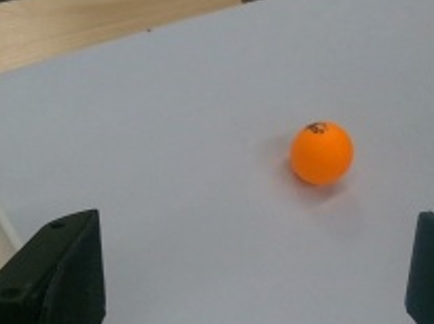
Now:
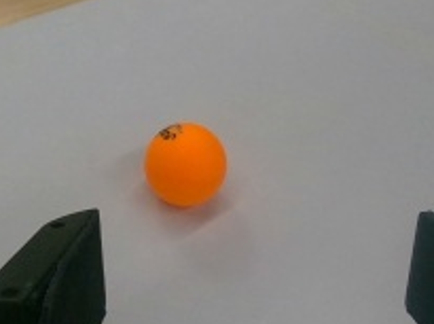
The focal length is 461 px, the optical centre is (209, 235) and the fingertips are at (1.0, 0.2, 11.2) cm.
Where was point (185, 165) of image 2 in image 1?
[324, 154]
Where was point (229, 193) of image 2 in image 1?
[351, 178]
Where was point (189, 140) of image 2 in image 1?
[330, 136]
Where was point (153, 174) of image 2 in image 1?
[297, 157]
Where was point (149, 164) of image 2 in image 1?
[295, 149]
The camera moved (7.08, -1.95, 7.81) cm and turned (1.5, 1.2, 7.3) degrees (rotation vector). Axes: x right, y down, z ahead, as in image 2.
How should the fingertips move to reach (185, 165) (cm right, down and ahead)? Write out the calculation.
Match in image 1: (324, 154)
Lens distortion: small
Corrected for the turn = (324, 154) rotated by (-1.5, -1.2, -7.3) degrees = (303, 154)
Parallax in x = 303 − 185 = 118 px
Pixels from centre = 303 − 209 = 94 px
Depth = (focal length × move right − pixels from centre × move ahead) ÷ parallax = (461 × 7.08 − 94 × 7.81) ÷ 118 = (3263.88 − 734.14) ÷ 118 = 2529.74 ÷ 118 = 21.4 cm
Right of the camera = (x − centre x) × depth ÷ focal length = (185 − 209) × 21.4 ÷ 461 = -1.1 cm
Down from the camera = (y − centre y) × depth ÷ focal length = (165 − 235) × 21.4 ÷ 461 = -3.2 cm
From the fingertips = (right, down, depth) − fingertips = (-1.1, -3.2, 21.4) − (1.0, 0.2, 11.2) = (-2.1, -3.4, 10.2) cm
Would closing now pinch that exact spot? no
